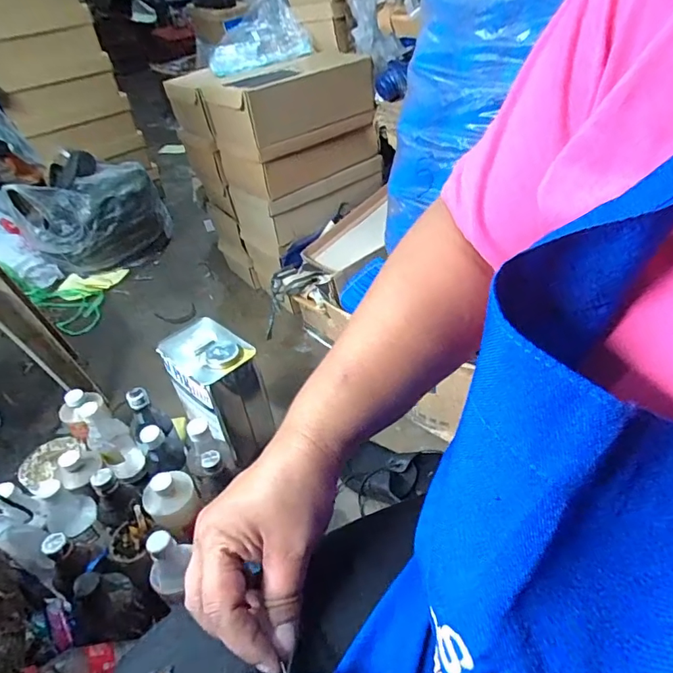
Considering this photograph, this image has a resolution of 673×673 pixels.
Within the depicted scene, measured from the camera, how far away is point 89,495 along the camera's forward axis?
745 millimetres

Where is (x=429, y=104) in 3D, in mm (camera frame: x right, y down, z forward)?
(134, -332, 710)

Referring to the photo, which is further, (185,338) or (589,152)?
(185,338)

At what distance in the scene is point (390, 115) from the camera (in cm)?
101.4

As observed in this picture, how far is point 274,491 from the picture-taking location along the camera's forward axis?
0.270 meters

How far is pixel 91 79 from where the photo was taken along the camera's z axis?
1.532m

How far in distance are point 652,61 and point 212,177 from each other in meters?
1.113

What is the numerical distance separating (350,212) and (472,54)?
508 mm

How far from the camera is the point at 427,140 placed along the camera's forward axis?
2.431ft

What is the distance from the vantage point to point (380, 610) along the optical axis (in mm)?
267

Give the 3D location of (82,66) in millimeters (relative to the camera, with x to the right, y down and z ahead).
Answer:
(-759, -804, 1500)

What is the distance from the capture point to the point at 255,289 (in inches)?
51.30

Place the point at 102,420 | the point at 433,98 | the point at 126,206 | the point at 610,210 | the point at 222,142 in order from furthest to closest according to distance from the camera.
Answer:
1. the point at 126,206
2. the point at 222,142
3. the point at 102,420
4. the point at 433,98
5. the point at 610,210

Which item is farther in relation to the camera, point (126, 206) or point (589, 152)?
point (126, 206)

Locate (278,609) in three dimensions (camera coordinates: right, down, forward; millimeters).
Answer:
(-31, 147, 255)

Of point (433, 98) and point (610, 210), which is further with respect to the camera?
point (433, 98)

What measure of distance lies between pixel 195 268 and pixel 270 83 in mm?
677

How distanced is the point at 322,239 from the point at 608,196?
0.934m

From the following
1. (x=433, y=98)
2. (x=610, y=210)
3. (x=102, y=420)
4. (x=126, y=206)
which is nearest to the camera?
(x=610, y=210)

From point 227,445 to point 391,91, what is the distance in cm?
78.2

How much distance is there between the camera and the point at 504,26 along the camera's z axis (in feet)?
1.976

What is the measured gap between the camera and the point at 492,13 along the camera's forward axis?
0.602 m

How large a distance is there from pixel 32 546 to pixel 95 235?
3.132 ft
